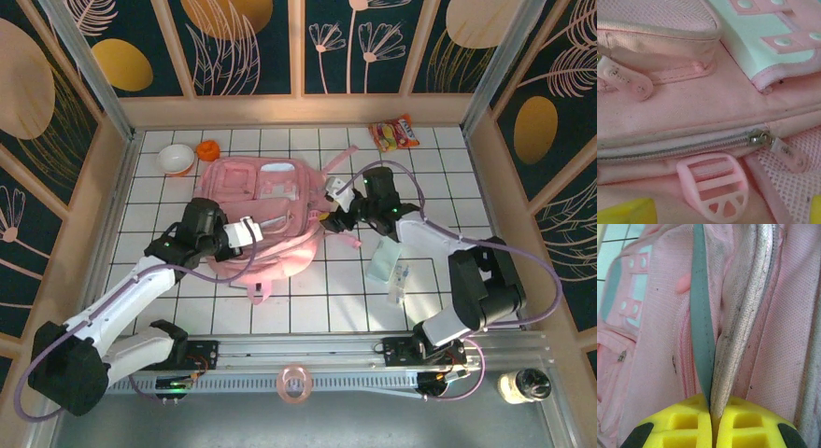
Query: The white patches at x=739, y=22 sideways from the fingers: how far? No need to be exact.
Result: 8 millimeters right, approximately.
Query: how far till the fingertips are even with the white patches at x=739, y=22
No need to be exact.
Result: Close to 152 millimeters.
